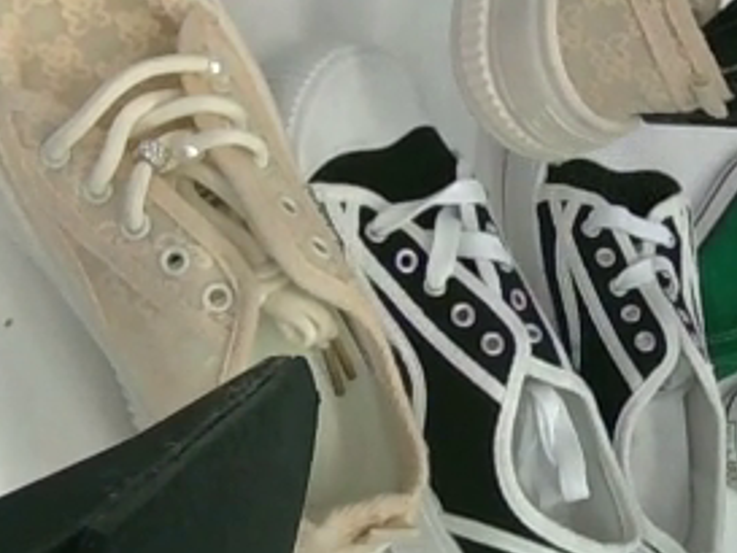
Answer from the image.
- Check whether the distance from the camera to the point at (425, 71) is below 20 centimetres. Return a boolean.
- false
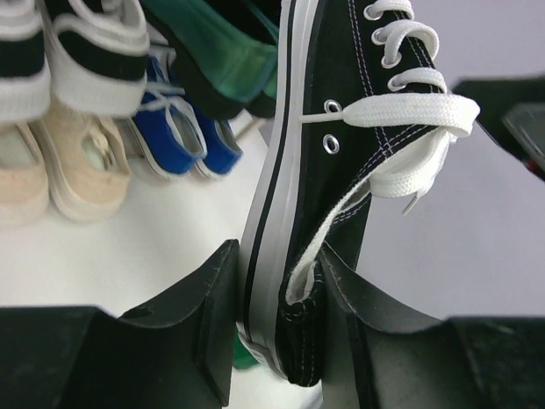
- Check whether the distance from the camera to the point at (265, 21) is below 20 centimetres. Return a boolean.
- false
